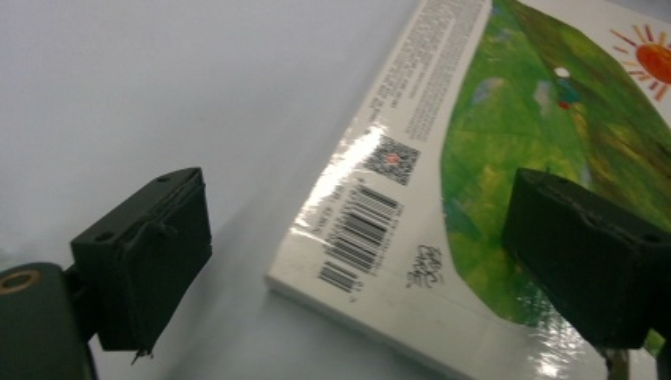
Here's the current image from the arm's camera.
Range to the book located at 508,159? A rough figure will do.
about 11 centimeters
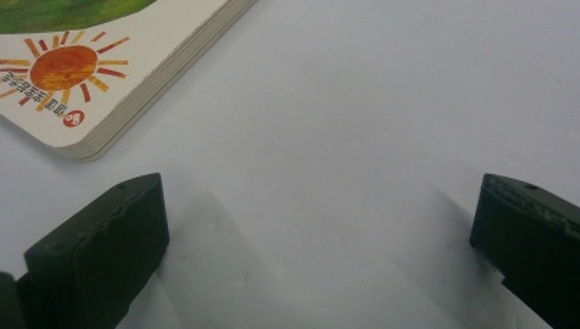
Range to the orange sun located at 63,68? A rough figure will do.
about 11 centimeters
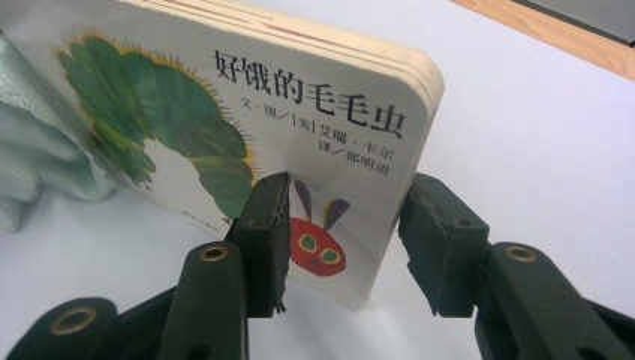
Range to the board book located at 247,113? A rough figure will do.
about 8 centimeters
